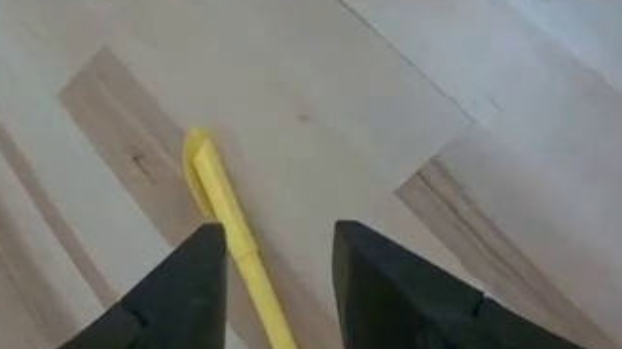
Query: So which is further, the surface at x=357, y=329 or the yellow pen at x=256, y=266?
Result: the yellow pen at x=256, y=266
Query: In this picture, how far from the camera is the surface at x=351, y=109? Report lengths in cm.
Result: around 27.0 cm
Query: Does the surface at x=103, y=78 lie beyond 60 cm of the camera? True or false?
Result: false
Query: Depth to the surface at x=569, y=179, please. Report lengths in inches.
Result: around 9.8 in
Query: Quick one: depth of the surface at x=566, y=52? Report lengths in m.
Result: around 0.255 m
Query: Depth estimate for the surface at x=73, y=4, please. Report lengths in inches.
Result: around 12.1 in
